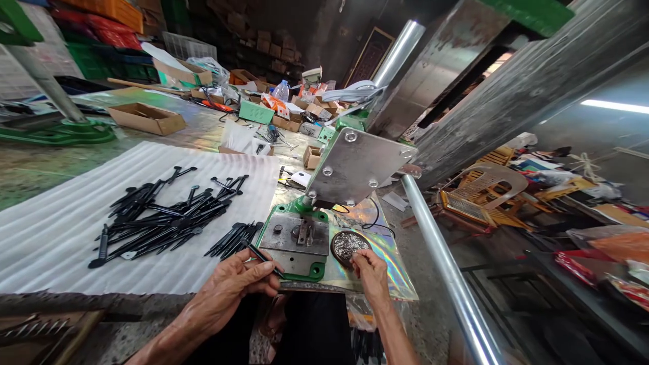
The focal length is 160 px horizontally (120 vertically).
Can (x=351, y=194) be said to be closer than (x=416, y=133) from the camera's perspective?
Yes

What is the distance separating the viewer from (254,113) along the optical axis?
2.747ft

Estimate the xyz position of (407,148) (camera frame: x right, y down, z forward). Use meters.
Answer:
(0.075, -0.040, 0.147)

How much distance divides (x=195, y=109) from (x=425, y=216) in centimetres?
108.8

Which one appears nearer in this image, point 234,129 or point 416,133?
point 234,129

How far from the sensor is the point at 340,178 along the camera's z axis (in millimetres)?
187

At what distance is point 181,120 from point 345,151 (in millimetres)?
766

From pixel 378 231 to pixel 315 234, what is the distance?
0.248 metres

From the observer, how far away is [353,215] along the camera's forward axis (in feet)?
1.811

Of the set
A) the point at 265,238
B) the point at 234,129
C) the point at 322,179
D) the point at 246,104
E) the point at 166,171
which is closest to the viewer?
the point at 322,179

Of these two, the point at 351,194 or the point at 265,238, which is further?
the point at 265,238

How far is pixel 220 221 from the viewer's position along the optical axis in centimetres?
38.1

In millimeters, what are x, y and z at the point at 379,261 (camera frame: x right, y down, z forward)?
(109, 210, 323)

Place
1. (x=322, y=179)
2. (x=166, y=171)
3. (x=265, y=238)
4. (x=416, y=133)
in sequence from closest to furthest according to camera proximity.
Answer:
(x=322, y=179)
(x=265, y=238)
(x=166, y=171)
(x=416, y=133)

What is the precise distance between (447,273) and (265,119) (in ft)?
3.327

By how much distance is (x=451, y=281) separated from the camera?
12.8 cm

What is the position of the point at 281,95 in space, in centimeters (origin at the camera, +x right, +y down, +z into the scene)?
(-27.1, -73.2, 100.5)

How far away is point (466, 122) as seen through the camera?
1141 mm

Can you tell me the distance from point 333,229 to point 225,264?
0.308 meters

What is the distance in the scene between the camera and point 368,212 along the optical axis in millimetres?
595

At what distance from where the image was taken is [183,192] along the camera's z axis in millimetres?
407

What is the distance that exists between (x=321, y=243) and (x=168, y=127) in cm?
72.0

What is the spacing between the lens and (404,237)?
1.354 metres
